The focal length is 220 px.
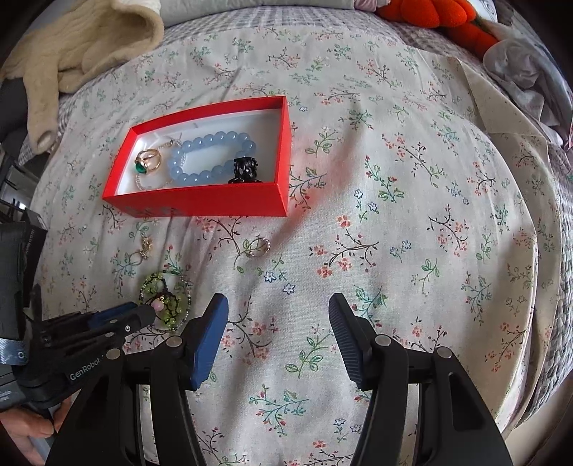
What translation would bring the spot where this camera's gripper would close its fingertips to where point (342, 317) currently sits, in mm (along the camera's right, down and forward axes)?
(27, -3, -36)

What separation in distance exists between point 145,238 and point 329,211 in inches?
7.24

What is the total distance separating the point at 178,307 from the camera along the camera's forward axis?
17.8 cm

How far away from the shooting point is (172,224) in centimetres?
20.7

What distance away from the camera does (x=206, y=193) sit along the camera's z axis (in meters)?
0.152

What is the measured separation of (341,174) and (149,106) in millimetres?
350

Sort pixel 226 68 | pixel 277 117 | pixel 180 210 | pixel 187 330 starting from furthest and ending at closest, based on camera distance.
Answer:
pixel 226 68
pixel 180 210
pixel 277 117
pixel 187 330

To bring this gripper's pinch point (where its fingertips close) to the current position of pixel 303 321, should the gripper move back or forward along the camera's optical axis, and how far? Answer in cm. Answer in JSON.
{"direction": "forward", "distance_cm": 3.4}

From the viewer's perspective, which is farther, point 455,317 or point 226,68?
point 226,68

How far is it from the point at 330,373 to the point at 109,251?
26.4cm

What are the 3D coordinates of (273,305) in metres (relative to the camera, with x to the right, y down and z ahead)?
(-0.005, 0.050, 0.170)

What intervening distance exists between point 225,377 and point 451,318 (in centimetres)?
20.6

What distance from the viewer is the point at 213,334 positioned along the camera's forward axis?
89 mm

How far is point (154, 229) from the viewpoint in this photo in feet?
0.682

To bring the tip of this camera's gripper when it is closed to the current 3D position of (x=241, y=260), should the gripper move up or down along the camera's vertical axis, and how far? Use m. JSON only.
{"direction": "up", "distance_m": 0.022}

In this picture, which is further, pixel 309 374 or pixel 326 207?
pixel 326 207

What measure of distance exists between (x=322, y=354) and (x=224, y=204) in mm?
141

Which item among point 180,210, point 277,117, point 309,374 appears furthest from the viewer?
point 180,210

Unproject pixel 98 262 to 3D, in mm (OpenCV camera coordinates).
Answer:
(-223, 24, 201)

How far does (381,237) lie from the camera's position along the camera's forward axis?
178 mm

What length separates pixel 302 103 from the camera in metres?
0.226

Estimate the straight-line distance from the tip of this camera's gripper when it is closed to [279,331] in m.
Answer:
0.045

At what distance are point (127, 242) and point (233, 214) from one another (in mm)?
132

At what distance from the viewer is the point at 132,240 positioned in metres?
0.205

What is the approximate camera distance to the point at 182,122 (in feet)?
0.609

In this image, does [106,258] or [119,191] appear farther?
[106,258]

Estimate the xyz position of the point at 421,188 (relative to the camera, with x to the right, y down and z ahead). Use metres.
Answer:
(0.142, -0.054, 0.185)
